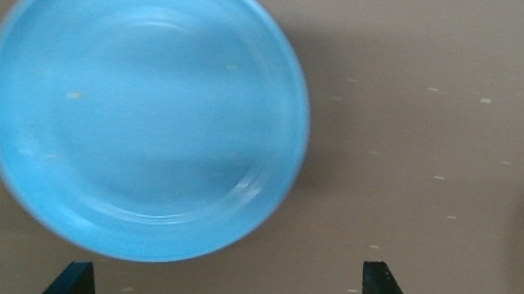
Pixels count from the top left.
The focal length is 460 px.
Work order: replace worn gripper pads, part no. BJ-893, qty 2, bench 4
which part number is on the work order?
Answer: BJ-893
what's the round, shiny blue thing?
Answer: a plate
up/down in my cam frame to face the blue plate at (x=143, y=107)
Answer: up
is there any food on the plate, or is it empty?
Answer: empty
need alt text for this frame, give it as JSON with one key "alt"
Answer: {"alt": "A blue plate on a brown surface with small pale flecks, with two dark gripper tips at the bottom edge"}
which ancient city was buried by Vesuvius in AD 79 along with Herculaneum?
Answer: Pompeii
